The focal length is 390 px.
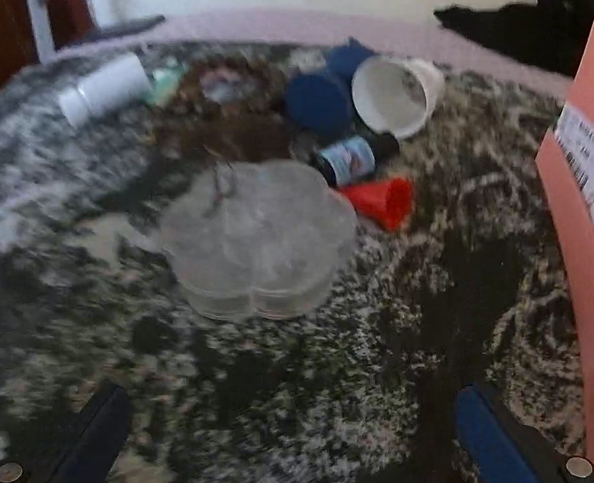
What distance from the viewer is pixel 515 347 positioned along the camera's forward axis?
0.166 metres

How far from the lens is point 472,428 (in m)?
0.095

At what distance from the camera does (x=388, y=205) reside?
8.49 inches

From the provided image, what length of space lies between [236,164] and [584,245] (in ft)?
0.738

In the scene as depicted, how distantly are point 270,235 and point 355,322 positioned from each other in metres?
0.069

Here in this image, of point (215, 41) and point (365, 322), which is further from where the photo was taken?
point (215, 41)

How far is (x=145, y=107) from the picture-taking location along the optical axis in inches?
12.95

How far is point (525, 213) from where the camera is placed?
226 millimetres

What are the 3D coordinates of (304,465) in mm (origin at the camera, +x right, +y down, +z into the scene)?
(3, 88, 137)

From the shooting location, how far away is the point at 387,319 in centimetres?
18.0

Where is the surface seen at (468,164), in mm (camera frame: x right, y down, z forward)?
(120, -56, 257)

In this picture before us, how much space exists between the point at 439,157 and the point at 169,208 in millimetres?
185

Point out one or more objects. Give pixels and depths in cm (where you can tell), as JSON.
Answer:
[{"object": "small dark bottle", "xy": [354, 158], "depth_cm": 23.4}, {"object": "tipped white cup", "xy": [396, 96], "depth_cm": 28.8}, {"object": "white bottle", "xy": [105, 89], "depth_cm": 29.6}, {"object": "clear flower-shaped box", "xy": [261, 240]}, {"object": "red cone-shaped cap", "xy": [383, 201], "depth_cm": 21.5}]

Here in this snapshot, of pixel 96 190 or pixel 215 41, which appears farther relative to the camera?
pixel 215 41

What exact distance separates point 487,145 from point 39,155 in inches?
14.88

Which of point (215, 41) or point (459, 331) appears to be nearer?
point (459, 331)

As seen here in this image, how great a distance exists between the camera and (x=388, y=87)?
0.926 feet

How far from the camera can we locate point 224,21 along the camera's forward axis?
0.499 meters
